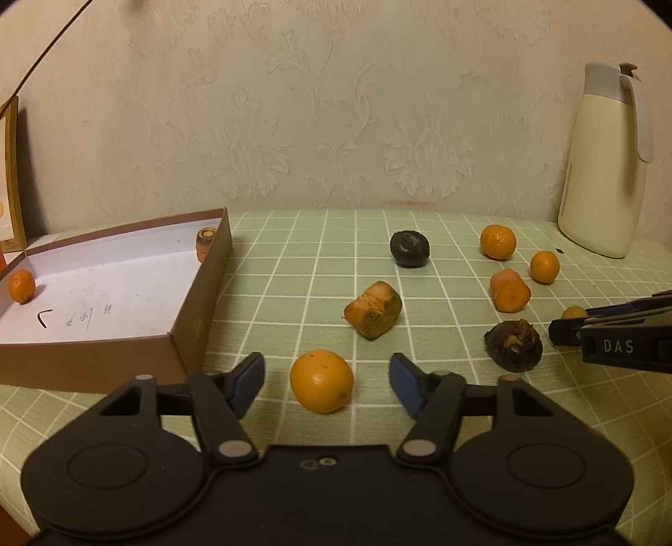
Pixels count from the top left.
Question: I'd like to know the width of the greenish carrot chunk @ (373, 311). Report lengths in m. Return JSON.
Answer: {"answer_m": 0.036}

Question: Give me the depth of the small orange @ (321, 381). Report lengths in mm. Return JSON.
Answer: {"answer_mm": 148}

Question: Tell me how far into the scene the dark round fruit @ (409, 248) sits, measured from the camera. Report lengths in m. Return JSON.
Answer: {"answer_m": 0.281}

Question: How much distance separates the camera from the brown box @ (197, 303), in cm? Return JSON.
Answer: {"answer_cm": 19.3}

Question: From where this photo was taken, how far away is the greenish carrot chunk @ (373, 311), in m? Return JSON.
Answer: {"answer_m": 0.194}

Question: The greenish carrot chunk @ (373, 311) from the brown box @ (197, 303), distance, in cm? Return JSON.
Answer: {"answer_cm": 11.5}

